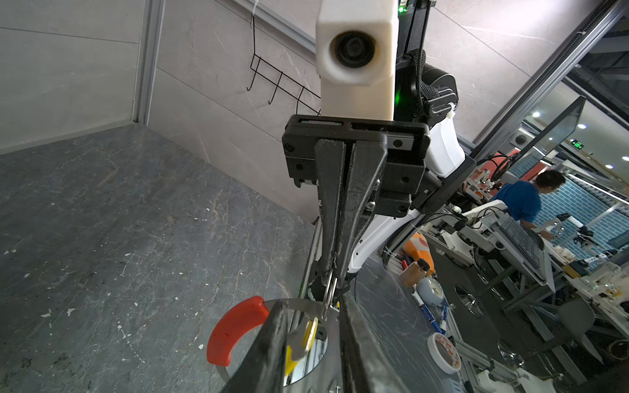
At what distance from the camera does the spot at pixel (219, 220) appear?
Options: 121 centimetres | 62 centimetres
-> 62 centimetres
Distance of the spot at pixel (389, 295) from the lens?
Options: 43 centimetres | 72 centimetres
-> 72 centimetres
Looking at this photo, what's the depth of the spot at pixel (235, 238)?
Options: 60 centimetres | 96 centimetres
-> 60 centimetres
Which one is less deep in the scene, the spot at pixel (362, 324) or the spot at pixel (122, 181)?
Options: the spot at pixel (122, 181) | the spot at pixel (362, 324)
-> the spot at pixel (362, 324)
